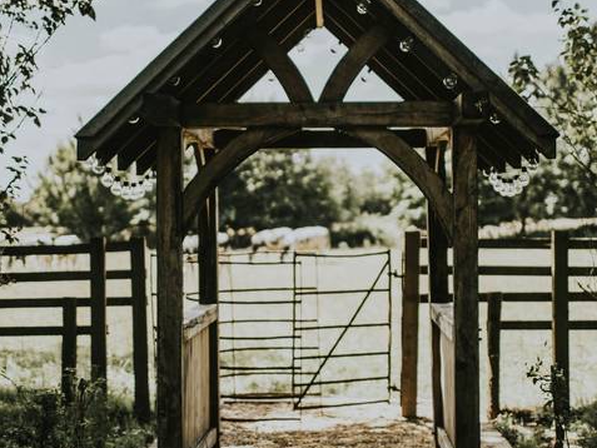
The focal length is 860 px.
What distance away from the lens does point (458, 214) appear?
21.4 feet

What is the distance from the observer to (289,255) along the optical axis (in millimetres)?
32633

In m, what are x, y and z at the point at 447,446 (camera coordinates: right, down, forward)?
(1.37, 2.04, 7.84)

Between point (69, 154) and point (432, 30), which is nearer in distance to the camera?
point (432, 30)

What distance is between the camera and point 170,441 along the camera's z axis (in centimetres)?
662

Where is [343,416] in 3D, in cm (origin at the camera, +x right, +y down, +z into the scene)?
(56, 238, 1061)

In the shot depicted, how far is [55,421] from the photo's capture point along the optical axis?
790 cm

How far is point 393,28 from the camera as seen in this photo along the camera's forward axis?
21.9 feet

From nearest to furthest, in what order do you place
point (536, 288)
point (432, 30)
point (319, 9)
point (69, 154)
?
point (432, 30), point (319, 9), point (536, 288), point (69, 154)

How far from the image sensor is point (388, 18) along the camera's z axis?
664 centimetres

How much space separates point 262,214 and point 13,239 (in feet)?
120

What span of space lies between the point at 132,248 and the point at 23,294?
17.8 meters

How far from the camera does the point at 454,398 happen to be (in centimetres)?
666

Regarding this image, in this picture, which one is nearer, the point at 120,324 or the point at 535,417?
the point at 535,417

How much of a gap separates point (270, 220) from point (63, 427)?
3786cm

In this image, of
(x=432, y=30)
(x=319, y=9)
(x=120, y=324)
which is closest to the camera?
(x=432, y=30)

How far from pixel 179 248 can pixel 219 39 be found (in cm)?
161

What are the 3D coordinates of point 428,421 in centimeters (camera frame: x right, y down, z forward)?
(156, 237, 1027)

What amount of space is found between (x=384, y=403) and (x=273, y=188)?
34.4 metres

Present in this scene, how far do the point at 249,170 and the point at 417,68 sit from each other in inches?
1461

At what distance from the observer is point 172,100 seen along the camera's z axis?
21.3 ft

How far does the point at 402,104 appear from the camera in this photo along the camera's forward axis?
6.62 m
